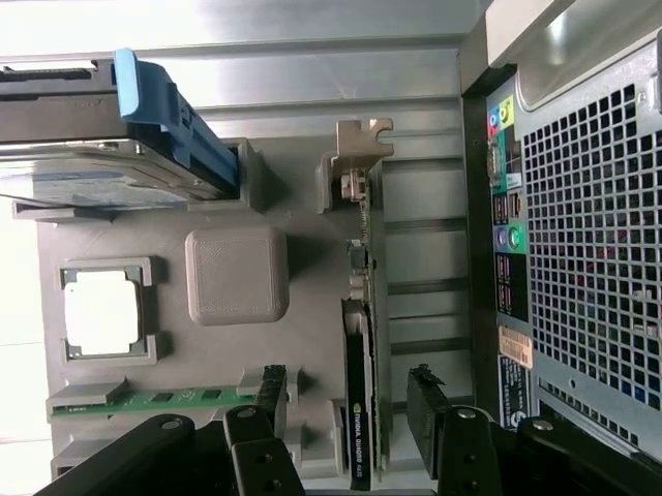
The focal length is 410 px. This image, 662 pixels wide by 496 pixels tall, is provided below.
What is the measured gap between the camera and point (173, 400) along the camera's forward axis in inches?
9.49

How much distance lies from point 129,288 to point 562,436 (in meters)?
0.228

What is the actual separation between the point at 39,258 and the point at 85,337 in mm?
61

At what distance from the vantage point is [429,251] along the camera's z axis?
0.878 ft

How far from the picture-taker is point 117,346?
241mm

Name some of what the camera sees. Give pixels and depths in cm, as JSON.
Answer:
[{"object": "gpu", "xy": [357, 341], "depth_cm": 18.5}]

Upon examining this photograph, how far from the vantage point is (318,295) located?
0.261m

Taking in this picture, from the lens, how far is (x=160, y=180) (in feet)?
0.521

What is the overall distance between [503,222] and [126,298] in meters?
0.226

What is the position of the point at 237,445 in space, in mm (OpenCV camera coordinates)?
(-20, 41, 86)

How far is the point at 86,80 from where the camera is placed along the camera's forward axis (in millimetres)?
106

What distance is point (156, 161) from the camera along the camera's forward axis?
12.8 cm

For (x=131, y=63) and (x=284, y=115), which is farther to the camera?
(x=284, y=115)

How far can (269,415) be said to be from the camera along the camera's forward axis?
108mm

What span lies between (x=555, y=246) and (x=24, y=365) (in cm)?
32.2

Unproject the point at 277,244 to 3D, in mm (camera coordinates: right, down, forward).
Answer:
(-16, -2, 121)

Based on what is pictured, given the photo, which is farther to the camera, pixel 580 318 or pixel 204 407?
pixel 204 407

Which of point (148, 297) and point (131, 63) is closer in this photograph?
point (131, 63)
